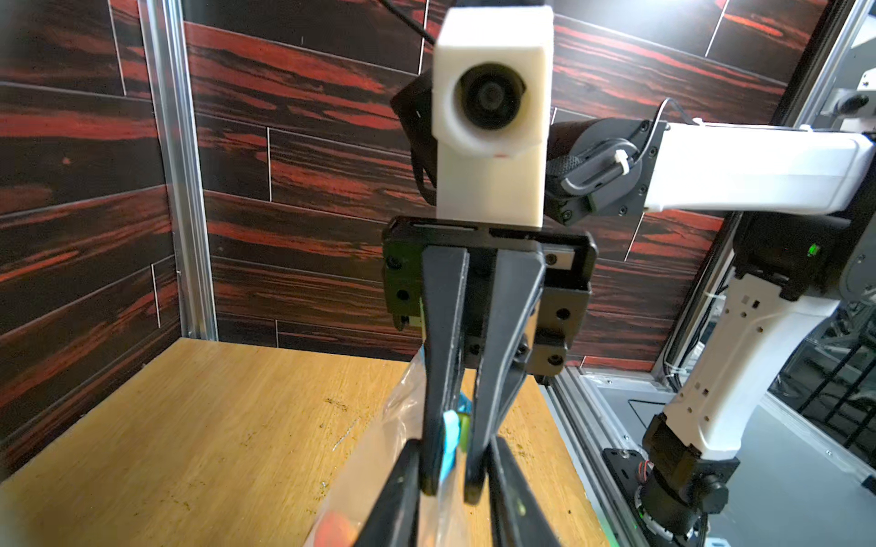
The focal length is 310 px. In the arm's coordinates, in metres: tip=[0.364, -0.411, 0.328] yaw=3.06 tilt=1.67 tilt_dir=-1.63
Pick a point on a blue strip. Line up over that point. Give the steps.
Blue strip: at (448, 441)
Spot straight below the gripper: (449, 450)
Gap right in the image ≈ 0.000 m
Gap up in the image ≈ 0.002 m
Image right, in the arm's axes = (cos(yaw), sin(yaw)) = (cos(3.06), sin(3.06)) = (-0.997, 0.082)
Image up, in the arm's axes = (-sin(yaw), cos(yaw)) = (-0.082, -0.997)
Move = gap right × image right + gap up × image up = 0.000 × (-0.997, 0.082) + 0.002 × (-0.082, -0.997) = (0.000, -0.002) m
Target = tip + move = (0.364, -0.411) + (0.000, -0.002) = (0.364, -0.413) m
Distance to move = √(0.000² + (-0.002)²) = 0.002 m
Lined up already (within 0.02 m)? 0.002 < 0.02, so yes
